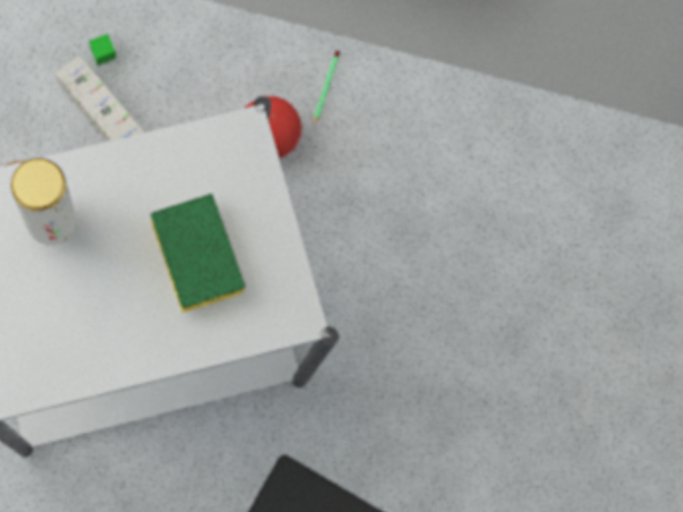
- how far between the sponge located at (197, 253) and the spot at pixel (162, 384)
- approx. 1.1ft
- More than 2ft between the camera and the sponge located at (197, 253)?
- yep
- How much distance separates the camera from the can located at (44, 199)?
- approx. 3.7ft
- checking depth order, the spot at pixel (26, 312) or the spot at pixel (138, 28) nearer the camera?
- the spot at pixel (26, 312)
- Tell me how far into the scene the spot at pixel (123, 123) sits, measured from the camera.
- approx. 5.1ft
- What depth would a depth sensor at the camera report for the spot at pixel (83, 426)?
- approx. 4.9ft
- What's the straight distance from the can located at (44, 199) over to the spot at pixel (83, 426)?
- approx. 1.5ft
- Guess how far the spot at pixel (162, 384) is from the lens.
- approx. 5.0ft
